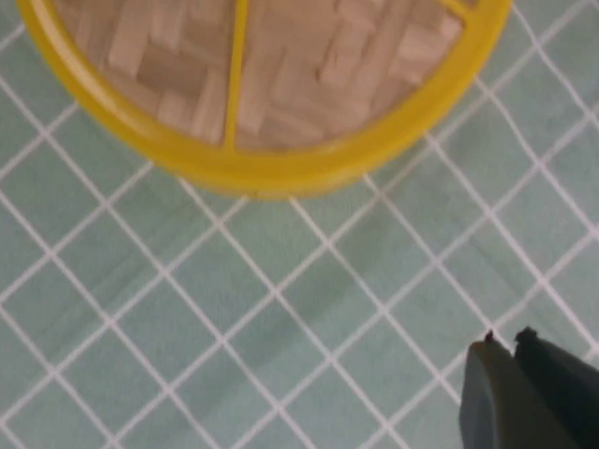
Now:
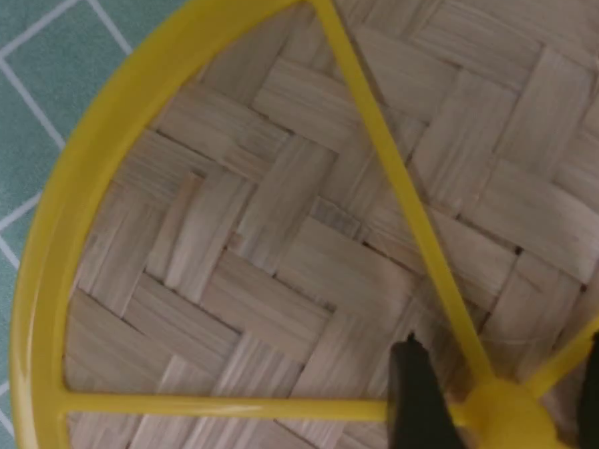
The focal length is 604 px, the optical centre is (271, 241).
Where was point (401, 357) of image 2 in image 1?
on the gripper
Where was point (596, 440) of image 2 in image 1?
on the gripper
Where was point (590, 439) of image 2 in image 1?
on the gripper
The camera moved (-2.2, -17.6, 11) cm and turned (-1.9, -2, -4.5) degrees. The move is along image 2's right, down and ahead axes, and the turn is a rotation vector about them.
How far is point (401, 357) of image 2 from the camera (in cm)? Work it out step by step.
Match in image 1: it moves with the camera, so can't triangulate
Estimated depth ≈ 10.4 cm
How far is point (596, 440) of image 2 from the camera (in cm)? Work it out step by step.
Match in image 1: it moves with the camera, so can't triangulate
Estimated depth ≈ 10.5 cm
